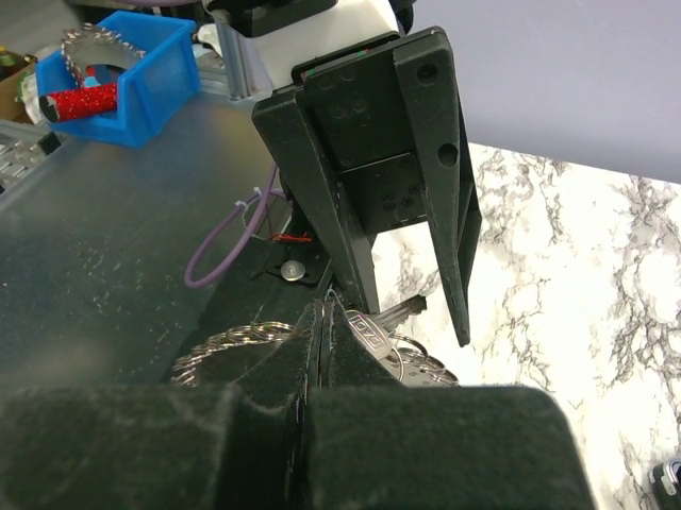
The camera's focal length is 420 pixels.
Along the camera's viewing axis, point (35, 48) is 201 centimeters out.
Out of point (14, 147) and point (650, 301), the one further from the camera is point (14, 147).
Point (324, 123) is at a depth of 18 centimeters.
